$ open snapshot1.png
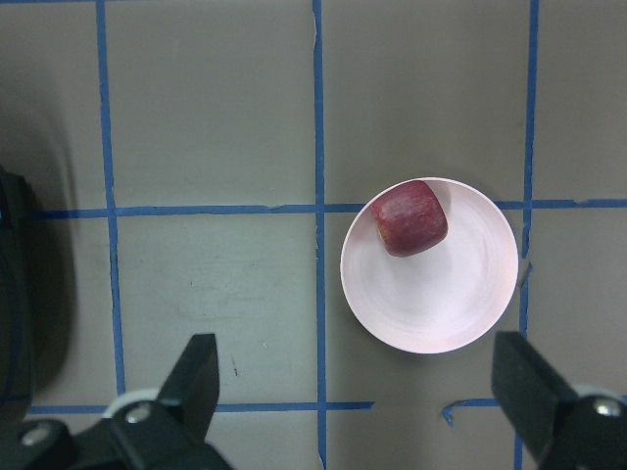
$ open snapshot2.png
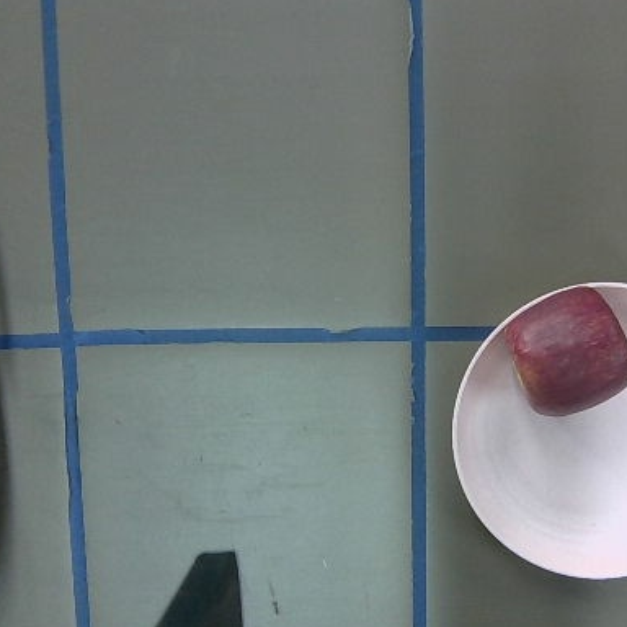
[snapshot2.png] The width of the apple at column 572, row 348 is 2.7 in.
